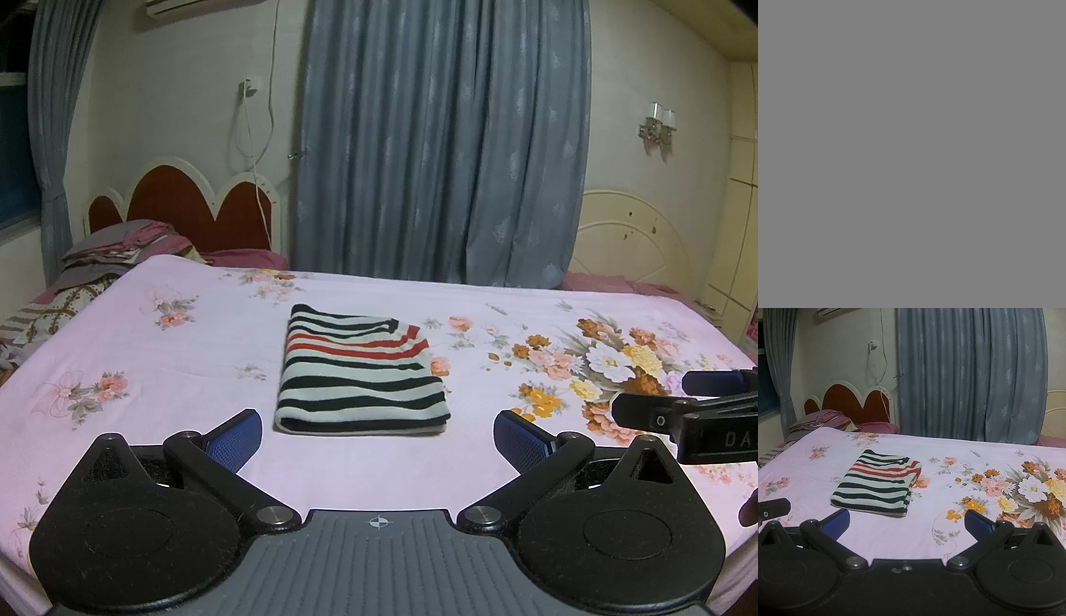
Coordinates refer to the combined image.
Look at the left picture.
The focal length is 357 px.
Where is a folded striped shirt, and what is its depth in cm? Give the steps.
Location: (359, 374)
Endpoints: (282, 367), (445, 391)
Apparent size = √((445 − 282)² + (391 − 367)²) = 165 px
Physical size ≈ 22.0 cm
Depth = focal length × physical size / apparent size = 357 × 22.0 / 165 = 47.6 cm
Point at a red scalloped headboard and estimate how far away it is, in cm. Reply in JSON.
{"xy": [189, 213], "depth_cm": 178.9}
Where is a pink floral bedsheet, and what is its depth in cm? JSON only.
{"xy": [141, 360], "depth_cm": 49.5}
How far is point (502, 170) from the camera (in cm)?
169.5
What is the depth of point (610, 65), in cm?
137.7
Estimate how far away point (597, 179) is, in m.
1.72
